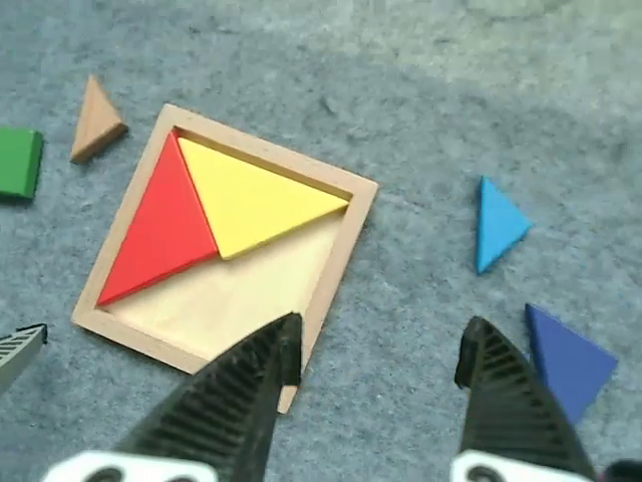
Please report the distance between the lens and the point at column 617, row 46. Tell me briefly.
Around 8.9 inches.
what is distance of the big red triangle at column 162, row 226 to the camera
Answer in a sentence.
I'd estimate 9.0 inches.
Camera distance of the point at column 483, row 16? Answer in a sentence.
It's about 9.2 inches away.
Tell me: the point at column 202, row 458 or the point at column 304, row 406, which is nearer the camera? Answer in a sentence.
The point at column 202, row 458 is nearer the lens.
